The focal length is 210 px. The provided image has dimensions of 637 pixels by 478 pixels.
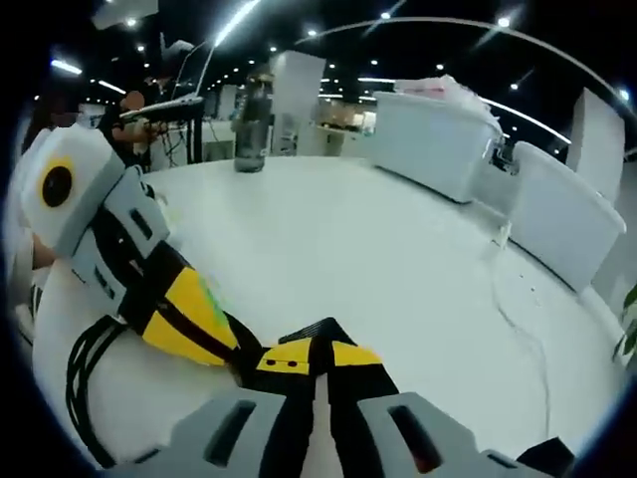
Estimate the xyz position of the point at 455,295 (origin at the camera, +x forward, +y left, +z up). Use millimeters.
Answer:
(192, -137, -60)

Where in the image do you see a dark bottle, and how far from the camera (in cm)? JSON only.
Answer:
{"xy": [251, 124], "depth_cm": 36.4}

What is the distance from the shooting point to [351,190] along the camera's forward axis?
0.421 metres

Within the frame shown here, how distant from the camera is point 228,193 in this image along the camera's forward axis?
313 mm

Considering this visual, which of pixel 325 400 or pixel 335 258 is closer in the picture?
pixel 325 400

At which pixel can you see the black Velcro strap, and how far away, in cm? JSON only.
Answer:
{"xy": [323, 329], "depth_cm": 13.2}

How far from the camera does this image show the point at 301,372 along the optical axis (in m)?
0.069

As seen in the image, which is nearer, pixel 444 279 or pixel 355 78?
pixel 444 279

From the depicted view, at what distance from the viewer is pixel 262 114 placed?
364 mm

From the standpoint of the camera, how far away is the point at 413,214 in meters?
0.372

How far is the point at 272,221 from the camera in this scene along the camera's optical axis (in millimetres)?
258

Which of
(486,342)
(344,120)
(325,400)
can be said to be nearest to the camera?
(325,400)

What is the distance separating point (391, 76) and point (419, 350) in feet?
18.267

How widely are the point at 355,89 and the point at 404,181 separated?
4.888 m

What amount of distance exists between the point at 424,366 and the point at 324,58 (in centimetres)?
559.8

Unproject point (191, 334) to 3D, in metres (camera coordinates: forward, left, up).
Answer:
(0.082, 0.069, -0.048)

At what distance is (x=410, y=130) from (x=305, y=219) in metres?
0.506

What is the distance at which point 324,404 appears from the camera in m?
0.093

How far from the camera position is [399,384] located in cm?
10.7

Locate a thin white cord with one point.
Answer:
(507, 318)
